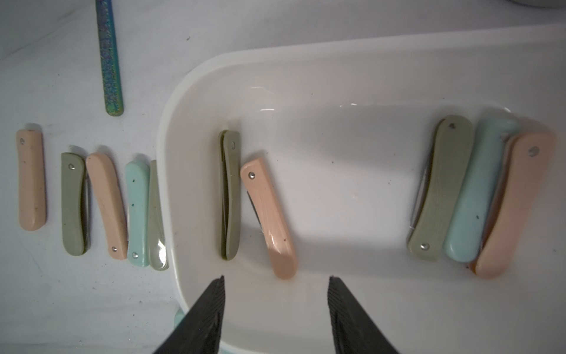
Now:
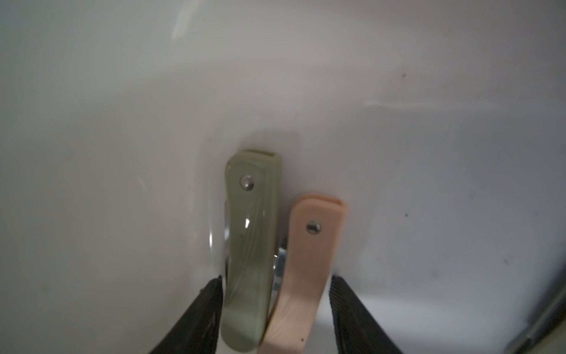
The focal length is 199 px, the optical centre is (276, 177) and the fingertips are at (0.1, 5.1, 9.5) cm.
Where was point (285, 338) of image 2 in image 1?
[275, 242]
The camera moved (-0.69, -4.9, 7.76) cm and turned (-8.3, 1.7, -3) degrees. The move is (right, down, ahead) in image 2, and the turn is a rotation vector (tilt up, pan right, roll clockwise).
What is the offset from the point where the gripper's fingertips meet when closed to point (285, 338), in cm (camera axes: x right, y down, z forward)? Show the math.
Match in image 1: (275, 242)
Lens distortion: small
Corrected for the turn = (275, 242) rotated by (8.3, -1.7, 3) degrees = (267, 211)
Disparity in y = 211 - 338 = -127 px
Pixels from centre = 211 - 177 = 34 px
Depth = (focal length * move down - pixels from centre * move ahead) / disparity = (199 * (-4.9) - 34 * 7.76) / (-127) = (-975.1 - 263.84) / (-127) = -1238.94 / (-127) = 9.8 cm
Right of the camera ≈ 0.5 cm
Down from the camera ≈ 7.4 cm
From the fingertips = (right, down, depth) - fingertips = (0.5, 7.4, 9.8) - (0.1, 5.1, 9.5) = (0.4, 2.3, 0.3) cm
Between the fingers? no
